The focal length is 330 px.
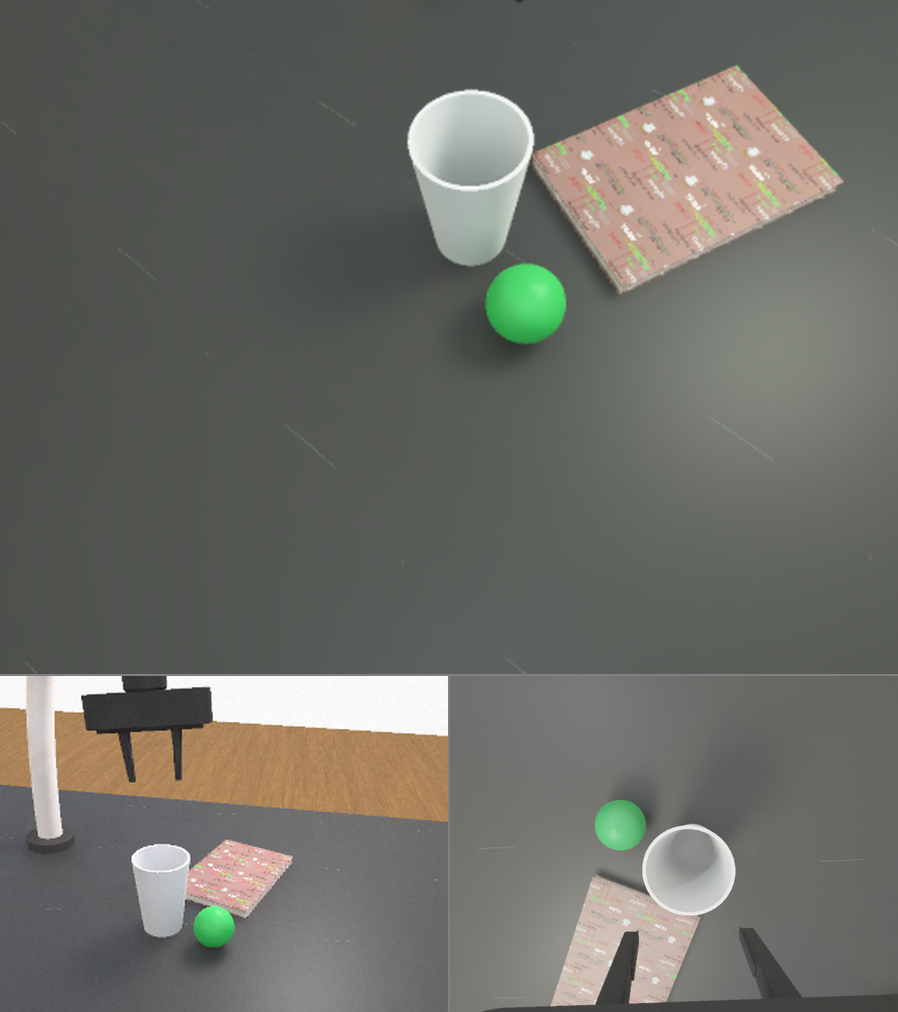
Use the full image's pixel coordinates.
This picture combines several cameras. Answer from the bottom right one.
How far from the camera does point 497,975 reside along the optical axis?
450 mm

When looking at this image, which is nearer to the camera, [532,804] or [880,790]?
[880,790]

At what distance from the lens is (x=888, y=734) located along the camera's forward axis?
1.163 ft

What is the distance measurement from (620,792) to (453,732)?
217 millimetres

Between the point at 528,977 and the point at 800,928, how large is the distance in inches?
14.41

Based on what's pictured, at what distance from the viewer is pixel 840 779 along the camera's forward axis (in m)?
0.367

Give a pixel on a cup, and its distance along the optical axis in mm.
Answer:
[689, 870], 388 mm

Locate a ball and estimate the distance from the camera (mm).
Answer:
(620, 825), 340 mm

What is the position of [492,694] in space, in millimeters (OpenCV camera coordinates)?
(-213, -176, 384)

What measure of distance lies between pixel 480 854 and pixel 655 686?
303 mm

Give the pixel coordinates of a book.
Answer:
(605, 935)

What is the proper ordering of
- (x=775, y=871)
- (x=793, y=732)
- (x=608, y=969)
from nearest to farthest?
(x=793, y=732)
(x=775, y=871)
(x=608, y=969)

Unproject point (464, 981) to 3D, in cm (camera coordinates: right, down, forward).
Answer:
(-29.3, 19.2, 45.6)

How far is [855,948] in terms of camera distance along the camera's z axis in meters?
0.399

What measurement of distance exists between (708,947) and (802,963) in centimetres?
12.0

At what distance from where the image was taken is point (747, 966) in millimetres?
416

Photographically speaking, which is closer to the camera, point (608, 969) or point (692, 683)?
point (692, 683)

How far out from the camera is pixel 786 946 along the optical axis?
0.406 m

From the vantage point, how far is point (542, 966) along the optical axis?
44.1 cm

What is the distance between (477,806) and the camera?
16.12 inches
